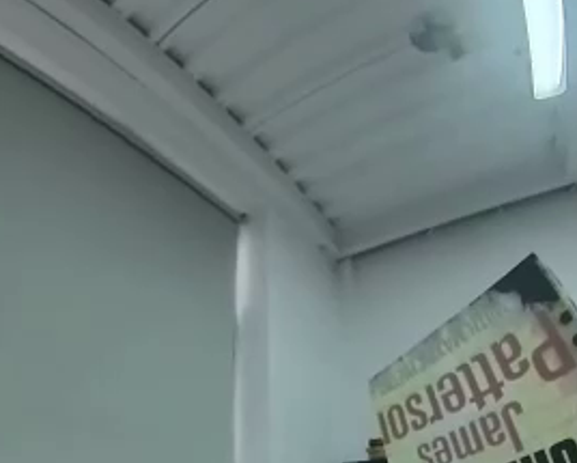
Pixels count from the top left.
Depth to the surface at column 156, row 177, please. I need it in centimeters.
Estimated at 174.6 cm.
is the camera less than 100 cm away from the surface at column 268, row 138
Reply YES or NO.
NO
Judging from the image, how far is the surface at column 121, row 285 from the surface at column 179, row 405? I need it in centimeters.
Just about 59.0 cm.
